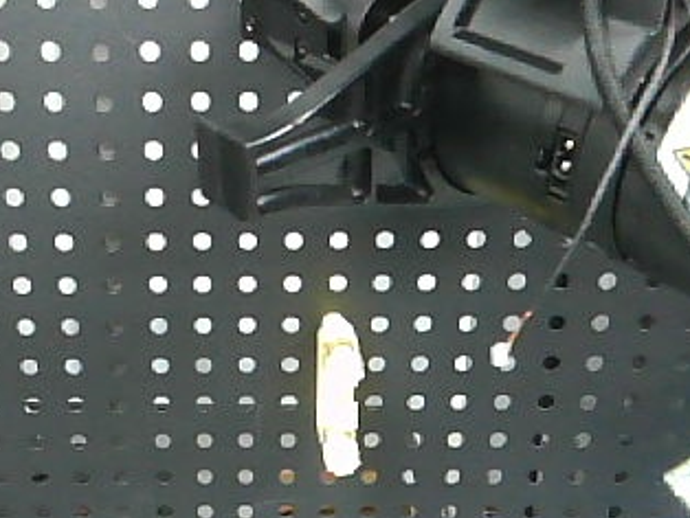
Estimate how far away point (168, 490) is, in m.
0.418
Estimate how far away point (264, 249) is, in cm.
37.4
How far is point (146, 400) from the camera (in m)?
0.401
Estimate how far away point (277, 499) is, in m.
0.419
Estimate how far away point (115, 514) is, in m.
0.422
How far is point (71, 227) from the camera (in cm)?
36.9
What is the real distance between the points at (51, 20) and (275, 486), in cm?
18.5
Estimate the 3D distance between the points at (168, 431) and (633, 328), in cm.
17.4
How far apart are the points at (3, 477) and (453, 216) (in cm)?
19.2
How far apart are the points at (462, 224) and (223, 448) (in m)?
0.120
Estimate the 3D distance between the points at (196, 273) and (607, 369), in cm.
15.5
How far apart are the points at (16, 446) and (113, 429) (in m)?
0.037
